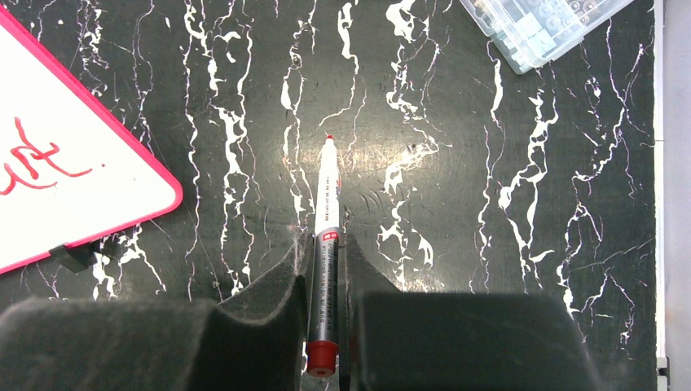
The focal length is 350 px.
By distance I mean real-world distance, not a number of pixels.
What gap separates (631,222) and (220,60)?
0.415 m

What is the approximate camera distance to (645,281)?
0.328 metres

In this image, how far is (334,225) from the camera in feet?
0.488

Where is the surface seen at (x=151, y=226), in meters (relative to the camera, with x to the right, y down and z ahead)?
(-0.183, 0.025, 0.332)

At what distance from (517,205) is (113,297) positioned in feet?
1.283

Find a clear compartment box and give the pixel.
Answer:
[542, 24]

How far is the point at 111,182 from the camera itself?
0.268 meters

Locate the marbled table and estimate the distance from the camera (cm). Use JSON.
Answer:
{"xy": [489, 244], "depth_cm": 33.0}

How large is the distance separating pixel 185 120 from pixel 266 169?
89 millimetres

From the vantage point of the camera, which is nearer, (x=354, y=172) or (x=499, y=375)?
(x=499, y=375)

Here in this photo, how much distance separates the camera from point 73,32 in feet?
1.089

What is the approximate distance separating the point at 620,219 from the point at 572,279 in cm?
7.2

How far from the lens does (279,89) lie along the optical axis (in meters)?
0.331

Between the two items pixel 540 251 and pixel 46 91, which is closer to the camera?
pixel 46 91

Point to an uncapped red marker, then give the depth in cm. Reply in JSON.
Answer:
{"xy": [325, 199], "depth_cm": 16.1}

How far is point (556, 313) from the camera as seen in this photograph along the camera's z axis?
35mm

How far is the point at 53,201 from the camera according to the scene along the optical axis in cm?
26.7

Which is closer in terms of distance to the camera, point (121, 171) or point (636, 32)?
point (121, 171)

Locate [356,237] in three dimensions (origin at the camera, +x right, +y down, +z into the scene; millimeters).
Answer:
(10, 36, 330)

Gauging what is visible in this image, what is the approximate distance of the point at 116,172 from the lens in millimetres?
262
